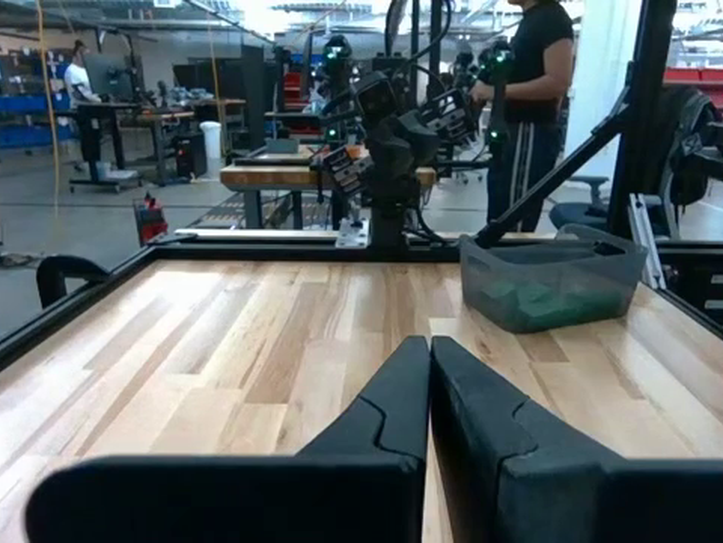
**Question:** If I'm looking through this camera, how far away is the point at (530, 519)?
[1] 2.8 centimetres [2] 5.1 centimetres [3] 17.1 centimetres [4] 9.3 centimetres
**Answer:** [2]

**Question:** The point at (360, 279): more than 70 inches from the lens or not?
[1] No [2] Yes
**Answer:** [1]

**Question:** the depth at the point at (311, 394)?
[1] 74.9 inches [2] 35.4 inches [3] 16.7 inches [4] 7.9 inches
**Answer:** [3]

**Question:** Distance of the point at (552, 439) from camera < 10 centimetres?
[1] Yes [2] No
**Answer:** [1]

